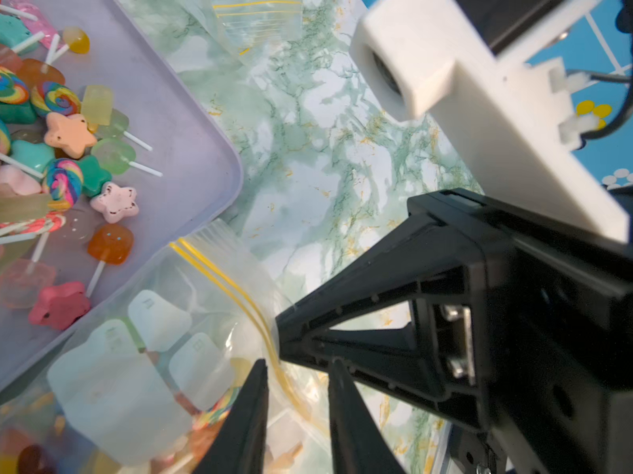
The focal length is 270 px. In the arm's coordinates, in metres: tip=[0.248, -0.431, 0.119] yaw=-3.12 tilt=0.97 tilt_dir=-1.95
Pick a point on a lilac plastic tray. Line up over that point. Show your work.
Lilac plastic tray: pixel (198, 188)
Spot straight below the gripper: (218, 357)
Offset right in the picture ≈ -0.029 m
Offset up in the picture ≈ 0.110 m
Picture right, in the arm's axes = (cos(yaw), sin(yaw)) = (cos(-3.12), sin(-3.12)) = (-1.000, -0.022)
Picture up, in the arm's axes = (-sin(yaw), cos(yaw)) = (0.022, -1.000)
Move = offset right × picture right + offset up × picture up = -0.029 × (-1.000, -0.022) + 0.110 × (0.022, -1.000) = (0.031, -0.109) m
Goal = tip + move = (0.248, -0.431) + (0.031, -0.109) = (0.279, -0.540) m
Length of the move = √(0.031² + (-0.109)²) = 0.113 m
Lined up to begin with (within 0.02 m)? 0.113 ≥ 0.02, so no
